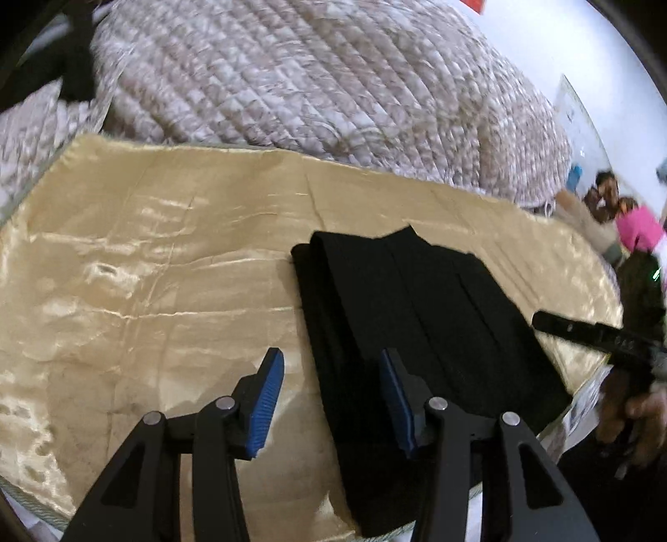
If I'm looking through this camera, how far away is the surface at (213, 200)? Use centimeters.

That's 25.7 centimetres.

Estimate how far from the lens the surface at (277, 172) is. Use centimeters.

It's 32.0 centimetres away.

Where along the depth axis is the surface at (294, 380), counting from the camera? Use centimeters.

The camera is 13.9 centimetres from the surface at (294, 380).

